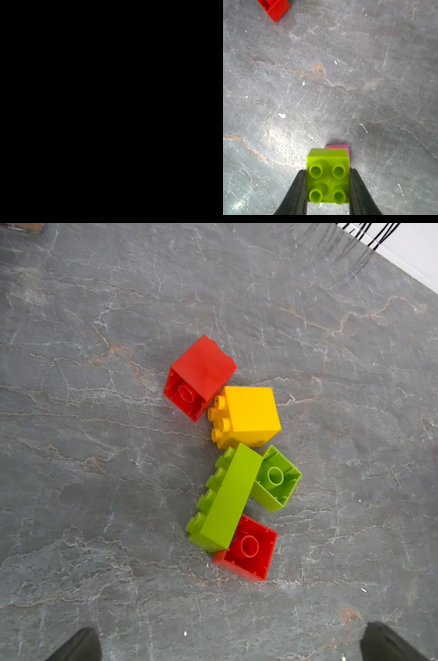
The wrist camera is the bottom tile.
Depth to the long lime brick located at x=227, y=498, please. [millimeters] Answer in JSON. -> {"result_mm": 178}
